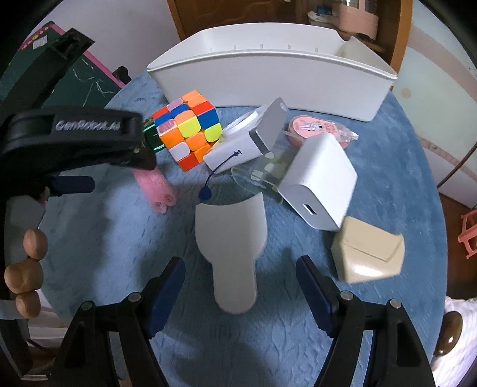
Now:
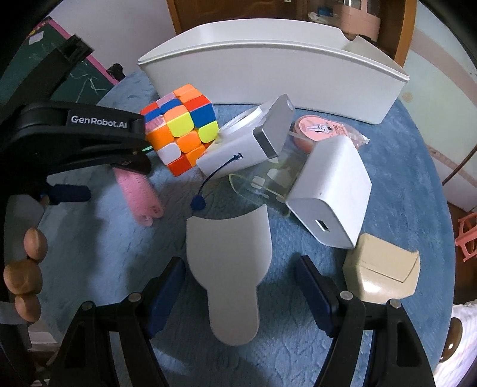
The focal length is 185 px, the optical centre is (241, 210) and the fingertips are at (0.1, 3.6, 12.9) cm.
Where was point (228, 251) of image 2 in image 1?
[230, 231]
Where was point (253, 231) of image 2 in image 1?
[250, 214]
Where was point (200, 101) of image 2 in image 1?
[205, 106]
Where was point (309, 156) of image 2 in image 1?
[298, 151]
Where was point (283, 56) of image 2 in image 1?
[278, 63]
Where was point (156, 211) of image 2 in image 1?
[170, 200]
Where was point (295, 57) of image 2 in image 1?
[290, 64]
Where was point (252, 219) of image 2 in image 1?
[249, 204]
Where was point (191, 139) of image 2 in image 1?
[198, 139]
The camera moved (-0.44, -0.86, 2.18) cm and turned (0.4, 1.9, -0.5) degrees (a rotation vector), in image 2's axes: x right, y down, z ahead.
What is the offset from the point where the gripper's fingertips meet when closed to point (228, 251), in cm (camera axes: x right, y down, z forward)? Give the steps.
Same point in image 1: (230, 231)
Lens distortion: small
Corrected for the turn = (230, 231) rotated by (-0.4, -1.9, 0.5) degrees = (224, 232)
Shift in y = 232 - 251 = -19 px
Pixels from centre = 232 - 210 = 22 px
Depth = (focal length × move down - pixels from centre × move ahead) / shift = (185 × (-0.86) - 22 × 2.18) / (-19) = (-159.1 - 47.96) / (-19) = -207.06 / (-19) = 10.9 cm
Right of the camera = (x - centre x) × depth / focal length = (228 - 241) × 10.9 / 185 = -0.8 cm
Down from the camera = (y - centre y) × depth / focal length = (251 - 210) × 10.9 / 185 = 2.4 cm
From the fingertips = (right, down, depth) - fingertips = (-0.8, 2.4, 10.9) - (0.1, 3.6, 12.9) = (-0.9, -1.2, -2.0) cm
Is that point where the fingertips would close? maybe
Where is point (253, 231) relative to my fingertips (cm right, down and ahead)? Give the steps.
Same point in image 1: (250, 214)
Lens distortion: small
Corrected for the turn = (250, 214) rotated by (-0.4, -1.9, 0.5) degrees = (244, 215)
Shift in y = 215 - 231 = -16 px
Pixels from centre = 215 - 210 = 5 px
Depth = (focal length × move down - pixels from centre × move ahead) / shift = (185 × (-0.86) - 5 × 2.18) / (-16) = (-159.1 - 10.9) / (-16) = -170 / (-16) = 10.6 cm
Right of the camera = (x - centre x) × depth / focal length = (253 - 241) × 10.6 / 185 = 0.7 cm
Down from the camera = (y - centre y) × depth / focal length = (231 - 210) × 10.6 / 185 = 1.2 cm
From the fingertips = (right, down, depth) - fingertips = (0.7, 1.2, 10.6) - (0.1, 3.6, 12.9) = (0.6, -2.4, -2.3) cm
Is that point where the fingertips would close? no
